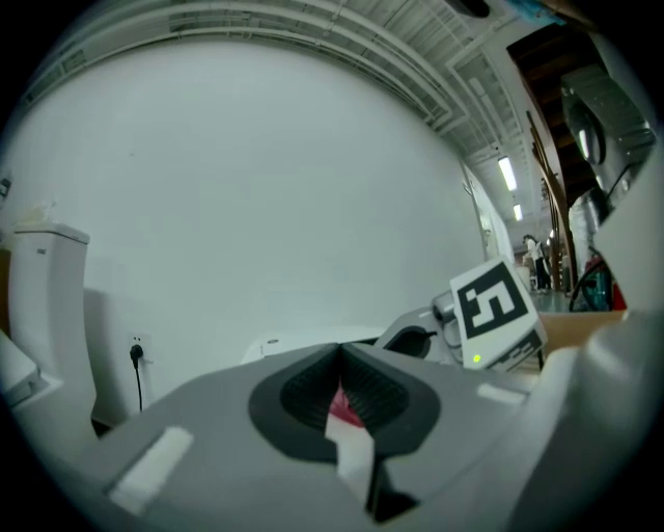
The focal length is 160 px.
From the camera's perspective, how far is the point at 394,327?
0.191 metres

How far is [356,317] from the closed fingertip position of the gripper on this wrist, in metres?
0.437

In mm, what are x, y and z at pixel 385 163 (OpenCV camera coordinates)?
(269, -555, 745)

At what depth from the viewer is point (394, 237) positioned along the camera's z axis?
0.677m

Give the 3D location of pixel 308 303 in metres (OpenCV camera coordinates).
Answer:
(-0.081, 0.114, 0.455)

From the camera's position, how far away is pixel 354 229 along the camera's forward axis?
0.574 meters

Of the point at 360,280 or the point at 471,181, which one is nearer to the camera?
the point at 360,280

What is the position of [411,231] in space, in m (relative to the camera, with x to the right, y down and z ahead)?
(0.386, -0.176, 0.749)

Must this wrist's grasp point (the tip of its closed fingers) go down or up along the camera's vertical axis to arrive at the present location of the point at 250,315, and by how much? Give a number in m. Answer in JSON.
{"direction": "down", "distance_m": 0.080}

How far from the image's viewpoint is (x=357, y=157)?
65.0 cm

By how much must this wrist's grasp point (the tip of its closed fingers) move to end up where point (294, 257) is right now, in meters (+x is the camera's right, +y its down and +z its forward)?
(-0.132, -0.078, 0.344)

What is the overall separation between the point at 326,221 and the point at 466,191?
205.1 cm

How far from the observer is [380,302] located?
0.583 metres

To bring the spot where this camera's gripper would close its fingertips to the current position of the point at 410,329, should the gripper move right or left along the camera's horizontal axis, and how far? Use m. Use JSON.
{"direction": "right", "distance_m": 0.083}

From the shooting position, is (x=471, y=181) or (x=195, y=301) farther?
(x=471, y=181)

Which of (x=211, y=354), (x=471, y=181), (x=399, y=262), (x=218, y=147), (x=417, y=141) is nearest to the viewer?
(x=211, y=354)

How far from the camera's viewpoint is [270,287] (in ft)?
1.351

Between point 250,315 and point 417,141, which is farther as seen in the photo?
point 417,141

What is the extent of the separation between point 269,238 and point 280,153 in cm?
33.1

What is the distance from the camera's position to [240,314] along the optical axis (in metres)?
0.367

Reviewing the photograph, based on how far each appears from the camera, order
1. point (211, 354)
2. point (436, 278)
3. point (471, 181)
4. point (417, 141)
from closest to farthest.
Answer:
point (211, 354) → point (436, 278) → point (417, 141) → point (471, 181)

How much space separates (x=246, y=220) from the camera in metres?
0.404

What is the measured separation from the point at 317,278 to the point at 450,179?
1703 millimetres

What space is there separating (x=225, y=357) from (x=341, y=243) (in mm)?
494

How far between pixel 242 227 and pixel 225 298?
0.201 meters

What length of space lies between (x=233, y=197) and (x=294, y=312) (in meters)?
0.381

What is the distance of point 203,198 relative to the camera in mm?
353
